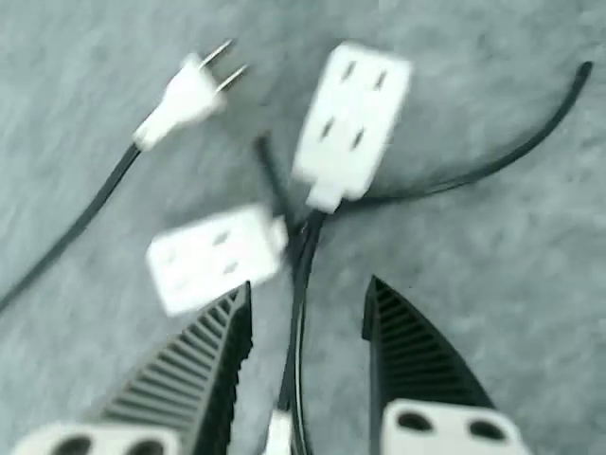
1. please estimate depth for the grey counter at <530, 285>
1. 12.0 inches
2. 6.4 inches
2.
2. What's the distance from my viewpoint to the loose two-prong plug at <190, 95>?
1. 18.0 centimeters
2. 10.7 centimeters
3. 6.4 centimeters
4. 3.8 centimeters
1.
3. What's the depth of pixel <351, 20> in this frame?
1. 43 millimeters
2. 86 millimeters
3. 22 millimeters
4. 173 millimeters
4.
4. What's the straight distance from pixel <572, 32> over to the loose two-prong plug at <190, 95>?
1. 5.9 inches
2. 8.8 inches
1.
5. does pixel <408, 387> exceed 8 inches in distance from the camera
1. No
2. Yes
1.
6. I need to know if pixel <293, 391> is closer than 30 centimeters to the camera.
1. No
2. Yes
2.
